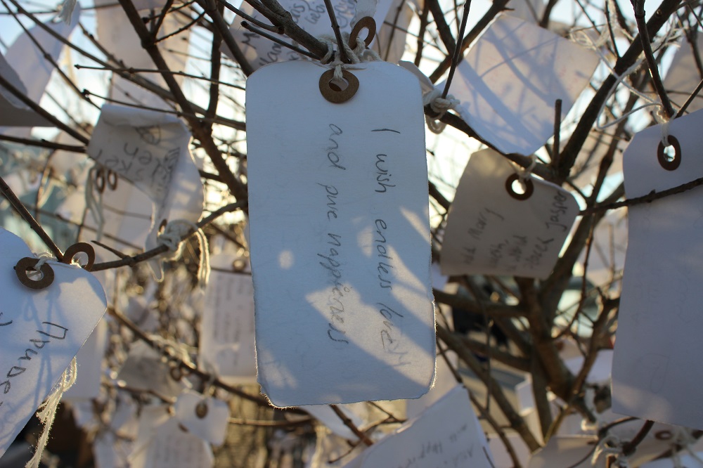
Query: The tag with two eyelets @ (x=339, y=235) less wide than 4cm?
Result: Nope
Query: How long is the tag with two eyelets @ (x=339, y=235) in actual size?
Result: 11.2cm
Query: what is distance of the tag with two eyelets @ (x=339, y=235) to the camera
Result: 26.3cm
